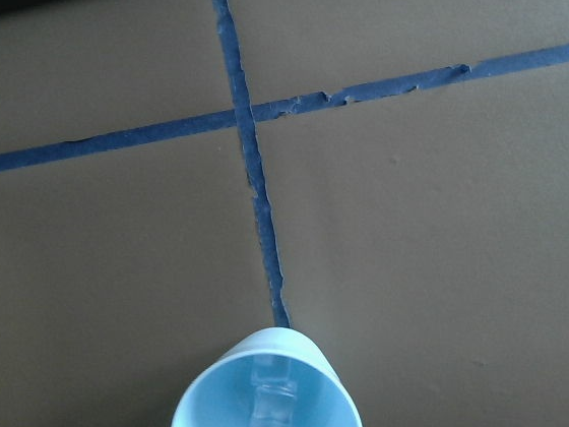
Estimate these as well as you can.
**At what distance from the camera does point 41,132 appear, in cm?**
27.3 cm.

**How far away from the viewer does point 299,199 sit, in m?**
0.268 m.

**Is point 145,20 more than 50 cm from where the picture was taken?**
No.

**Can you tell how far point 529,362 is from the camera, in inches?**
10.4 in.

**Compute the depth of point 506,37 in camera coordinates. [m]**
0.265 m.

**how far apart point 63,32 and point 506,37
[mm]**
252 mm.

